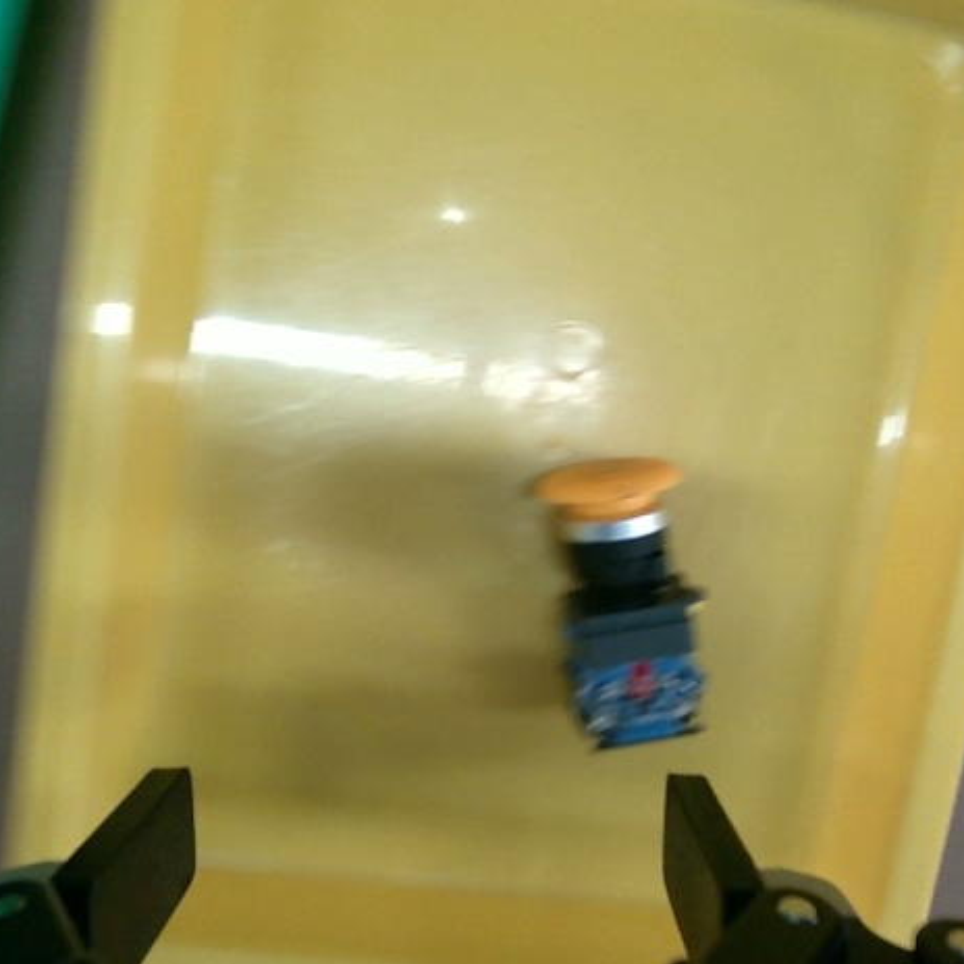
lateral/vertical alignment correction for the button at (620, 603)
In millimeters, please. Reply in plain English.
Answer: Move 48 mm to the right and 24 mm up to align with the button at (620, 603).
Quick check: fingertips to the tray at (339, 250), along the approach axis, how far? In millimeters, please. Reply in plain English.
Answer: Estimated 82 mm.
the depth at the button at (620, 603)? In millimeters, please. Reply in plain English.
Answer: The camera is 227 mm from the button at (620, 603).
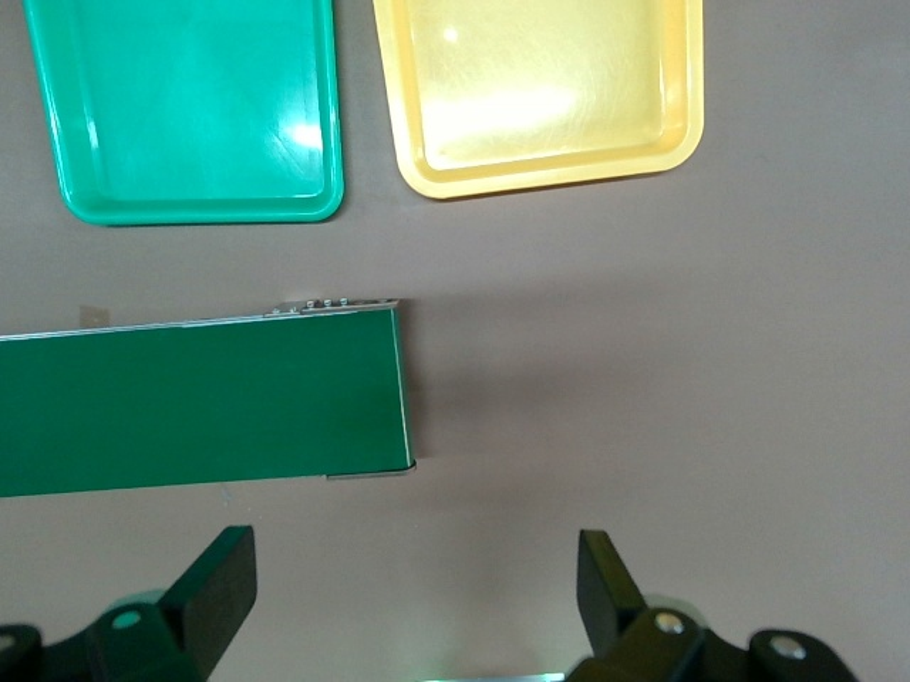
lateral/vertical alignment correction for the yellow tray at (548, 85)
In millimeters, please. Reply in plain English.
Answer: Move 93 mm to the right and 248 mm up to align with the yellow tray.
Quick check: fingertips to the long dark-green conveyor belt, along the approach axis, how far? In millimeters, please. Reply in plain English.
Answer: Estimated 325 mm.
the depth at the yellow tray? In millimeters, please. Reply in plain English.
Answer: The camera is 484 mm from the yellow tray.
